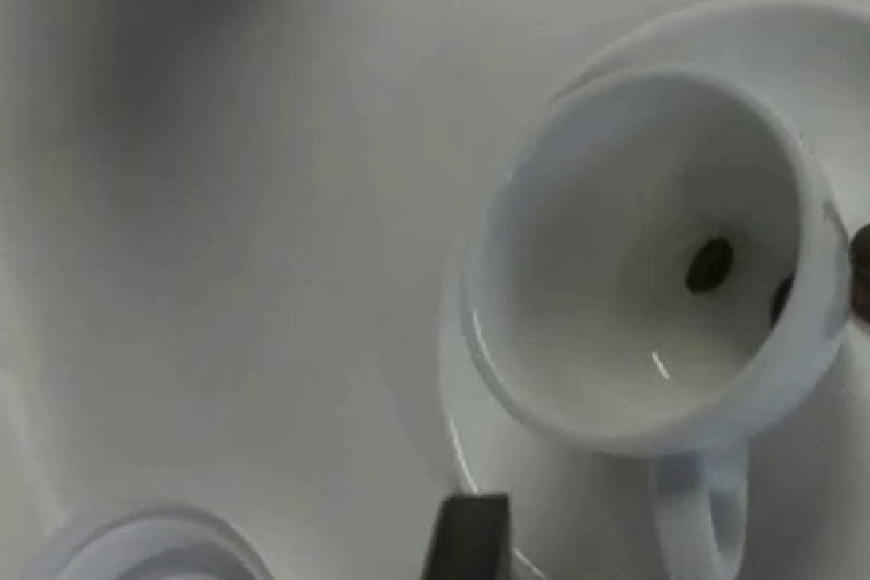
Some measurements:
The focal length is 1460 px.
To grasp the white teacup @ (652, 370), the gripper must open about 66mm.
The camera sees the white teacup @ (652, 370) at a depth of 276mm.
